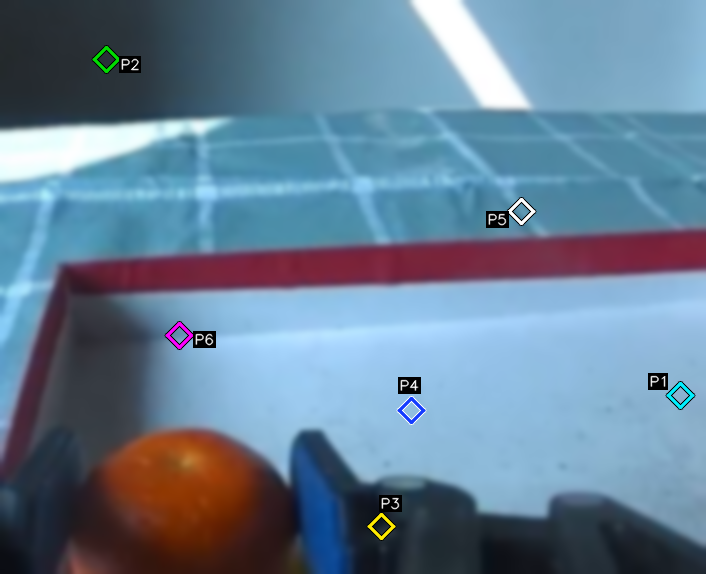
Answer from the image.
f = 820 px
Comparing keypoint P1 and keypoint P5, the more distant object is keypoint P5.
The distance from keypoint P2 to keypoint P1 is 105.1cm.
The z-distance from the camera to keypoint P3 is 10.4cm.
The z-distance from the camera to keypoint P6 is 31.9cm.
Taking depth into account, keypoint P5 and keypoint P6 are 23.1cm apart.
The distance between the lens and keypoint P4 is 28.8cm.
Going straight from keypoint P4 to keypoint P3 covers 18.5cm.
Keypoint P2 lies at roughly 115.0cm from the camera.
